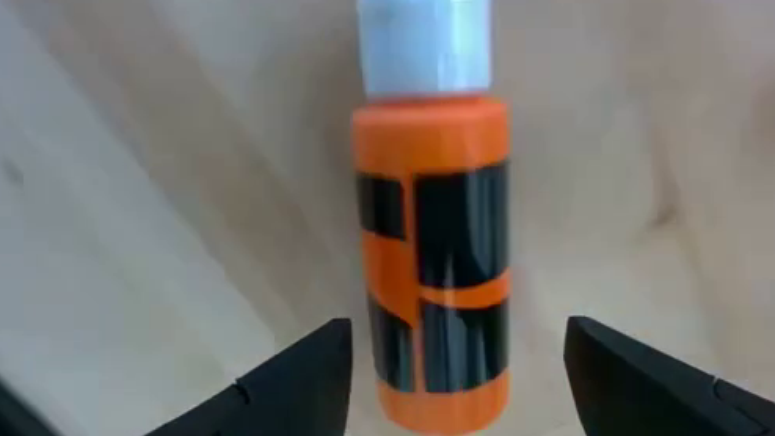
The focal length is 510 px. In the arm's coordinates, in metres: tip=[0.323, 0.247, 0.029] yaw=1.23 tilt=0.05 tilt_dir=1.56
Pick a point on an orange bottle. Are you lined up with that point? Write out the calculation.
Orange bottle: pixel (430, 240)
Spot straight below the gripper: (471, 344)
Offset right in the image ≈ -0.010 m
Offset up in the image ≈ 0.027 m
Image right, in the arm's axes = (cos(yaw), sin(yaw)) = (cos(1.23), sin(1.23)) = (0.334, 0.942)
Image up, in the arm's axes = (-sin(yaw), cos(yaw)) = (-0.942, 0.334)
Move = offset right × image right + offset up × image up = -0.010 × (0.334, 0.942) + 0.027 × (-0.942, 0.334) = (-0.029, 0.000) m
Target = tip + move = (0.323, 0.247) + (-0.029, 0.000) = (0.294, 0.247) m
Distance to move = √((-0.029)² + 0.000²) = 0.029 m
Lined up (within 0.02 m)? 0.029 ≥ 0.02, so no
